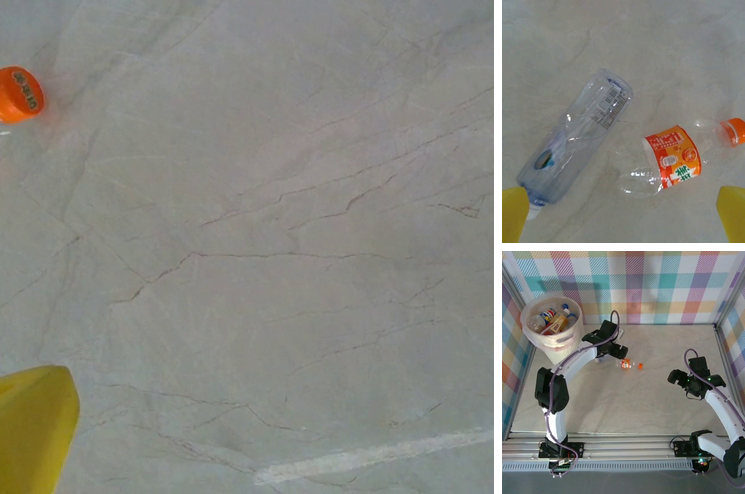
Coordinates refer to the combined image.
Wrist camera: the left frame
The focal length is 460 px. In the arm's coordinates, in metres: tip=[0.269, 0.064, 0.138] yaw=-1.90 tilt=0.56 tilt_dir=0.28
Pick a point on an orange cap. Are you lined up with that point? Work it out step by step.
Orange cap: at (15, 93)
Where the gripper would land: (397, 286)
Error right in the image ≈ -0.209 m
Error up in the image ≈ 0.105 m
Image right, in the arm's axes = (cos(yaw), sin(yaw)) = (cos(-1.90), sin(-1.90)) = (-0.323, -0.946)
Image up, in the arm's axes = (-sin(yaw), cos(yaw)) = (0.946, -0.323)
Move = error right × image right + error up × image up = -0.209 × (-0.323, -0.946) + 0.105 × (0.946, -0.323) = (0.167, 0.164) m
Target = tip + move = (0.269, 0.064) + (0.167, 0.164) = (0.436, 0.228) m
Distance to move = √(0.167² + 0.164²) = 0.234 m
Lined up (within 0.02 m)? 0.234 ≥ 0.02, so no
